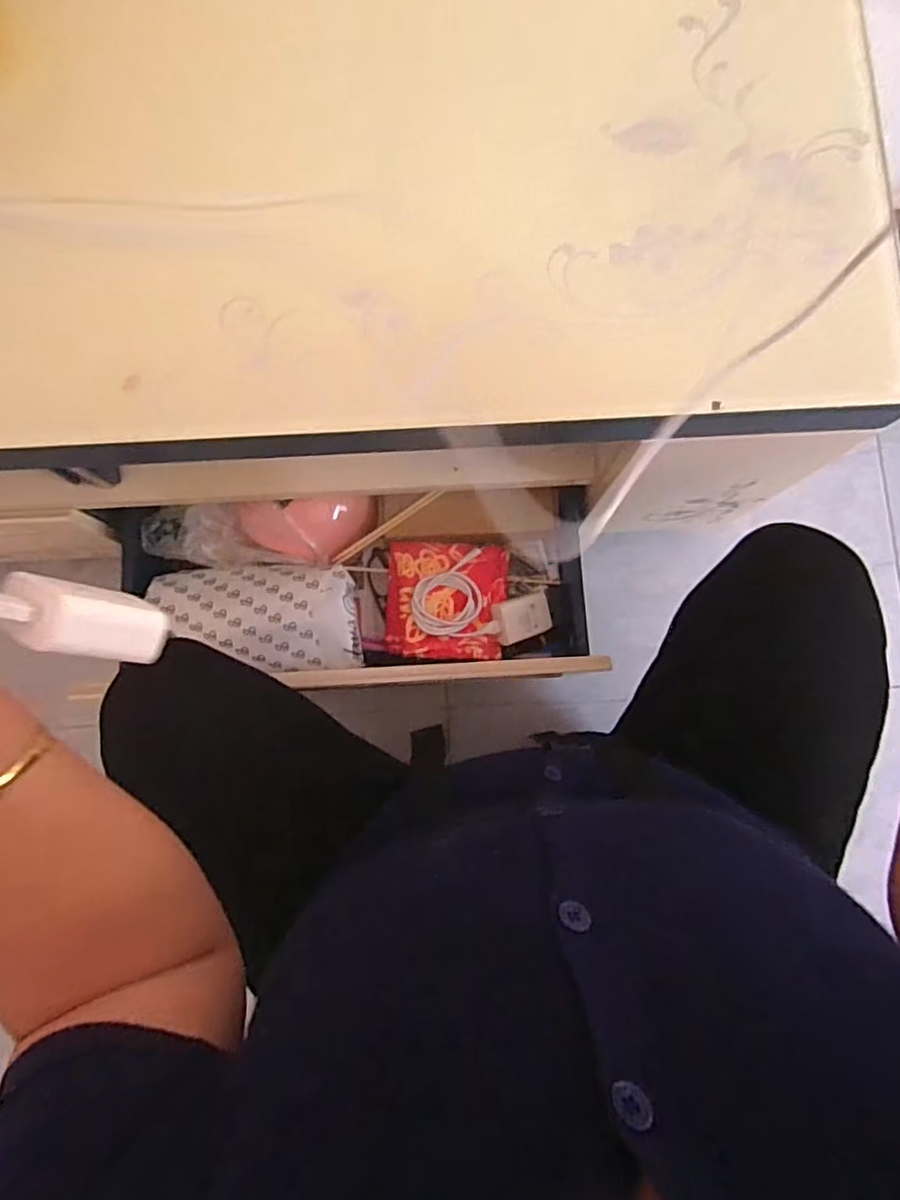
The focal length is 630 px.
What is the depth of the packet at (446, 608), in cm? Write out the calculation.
Edge pixels: (386, 598), (507, 598)
True size: about 13.0 cm
Size in pixels = 507 - 386 = 121 px
Depth = focal length * true size / size in pixels = 630 * 13.0 / 121 = 67.7 cm
